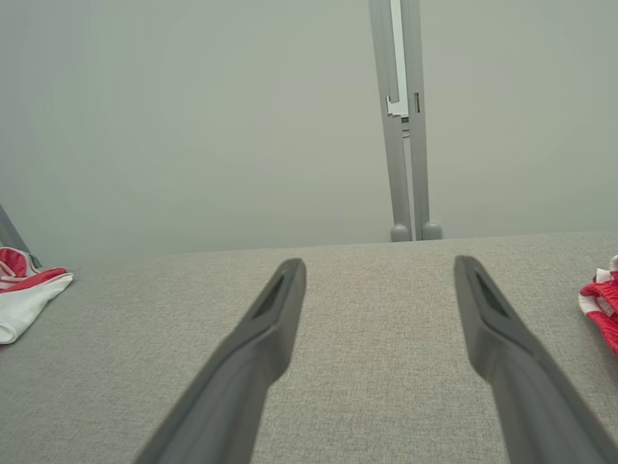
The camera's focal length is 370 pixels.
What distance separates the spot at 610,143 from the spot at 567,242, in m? 0.346
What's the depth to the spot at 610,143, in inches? 23.3
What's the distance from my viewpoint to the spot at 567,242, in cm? 39.9
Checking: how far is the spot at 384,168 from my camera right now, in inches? 29.1
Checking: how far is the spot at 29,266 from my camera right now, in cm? 57.5
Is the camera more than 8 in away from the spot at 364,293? Yes
